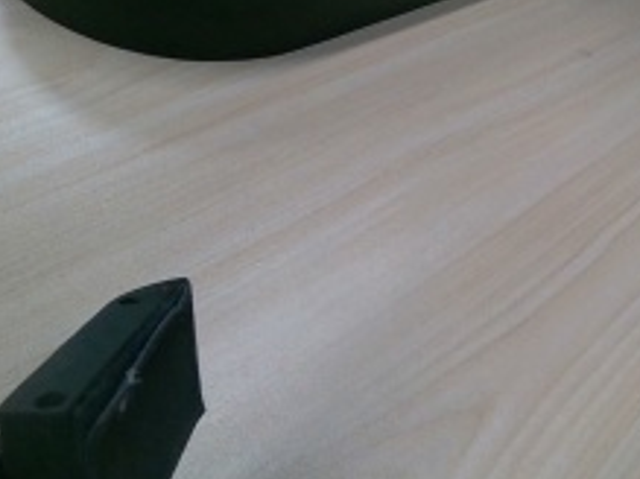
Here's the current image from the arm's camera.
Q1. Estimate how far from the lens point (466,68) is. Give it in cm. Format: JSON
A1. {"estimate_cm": 25}

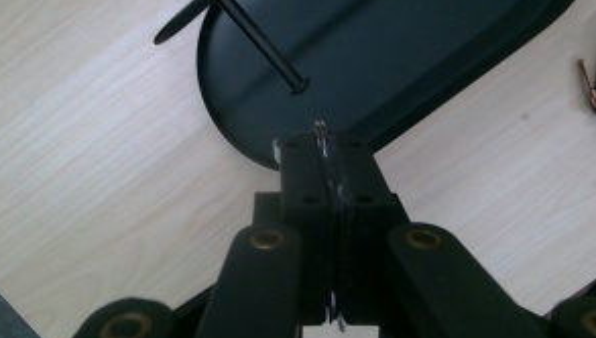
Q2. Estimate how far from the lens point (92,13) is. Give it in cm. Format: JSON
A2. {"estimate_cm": 30}

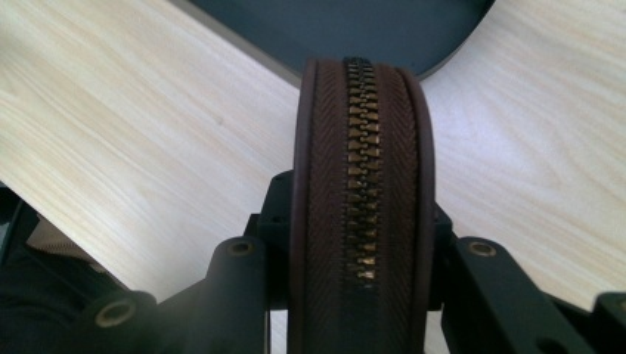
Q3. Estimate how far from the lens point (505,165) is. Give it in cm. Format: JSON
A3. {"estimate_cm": 19}

